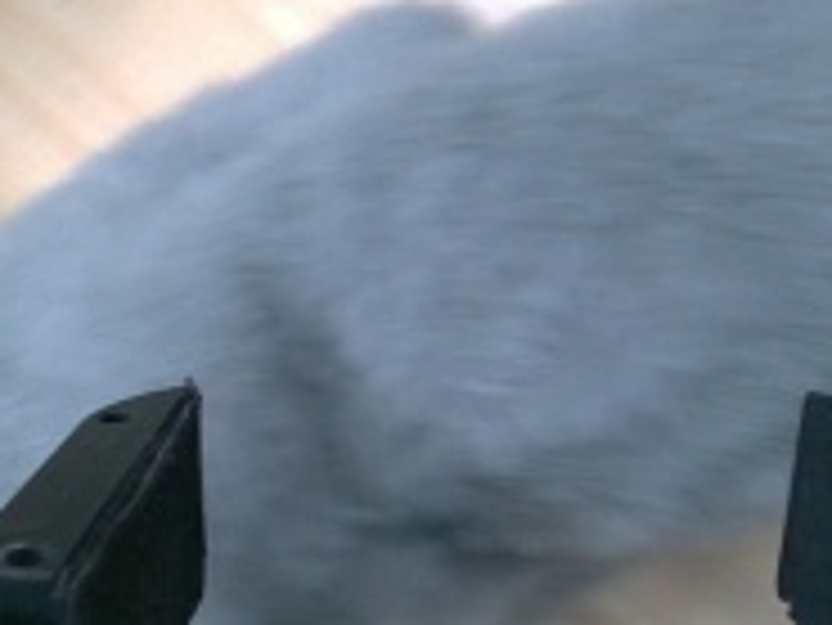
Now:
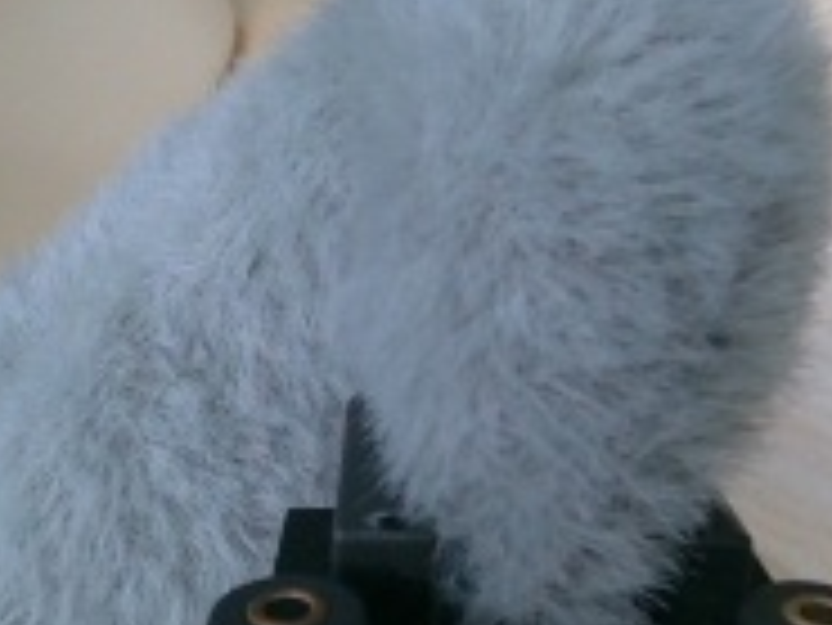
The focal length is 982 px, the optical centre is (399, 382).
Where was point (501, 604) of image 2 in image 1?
moved
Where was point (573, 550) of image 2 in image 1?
moved
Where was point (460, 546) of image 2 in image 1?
moved
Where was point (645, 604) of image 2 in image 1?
moved
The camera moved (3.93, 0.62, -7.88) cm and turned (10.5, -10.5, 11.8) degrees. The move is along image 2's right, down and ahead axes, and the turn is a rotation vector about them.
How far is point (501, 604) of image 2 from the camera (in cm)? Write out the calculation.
In image 1: it moved, so can't triangulate
Depth ≈ 8.0 cm
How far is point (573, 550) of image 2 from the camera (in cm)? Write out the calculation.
In image 1: it moved, so can't triangulate
Depth ≈ 7.8 cm
